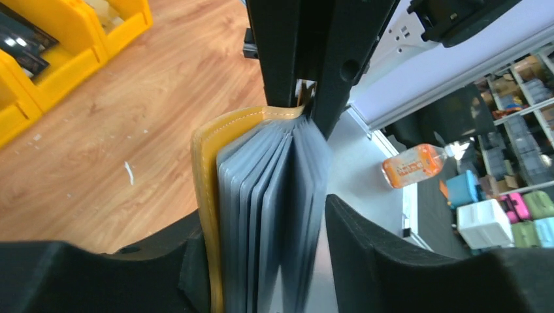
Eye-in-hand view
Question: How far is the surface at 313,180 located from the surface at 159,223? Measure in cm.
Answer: 35.4 cm.

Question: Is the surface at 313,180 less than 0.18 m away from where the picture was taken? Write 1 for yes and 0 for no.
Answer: 1

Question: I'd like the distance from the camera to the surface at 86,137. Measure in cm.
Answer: 36.4 cm.

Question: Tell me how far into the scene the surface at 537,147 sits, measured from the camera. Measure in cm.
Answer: 373.6 cm.

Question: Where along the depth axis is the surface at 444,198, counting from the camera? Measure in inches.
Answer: 140.1 in.

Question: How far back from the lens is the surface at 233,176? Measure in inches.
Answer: 3.2 in.

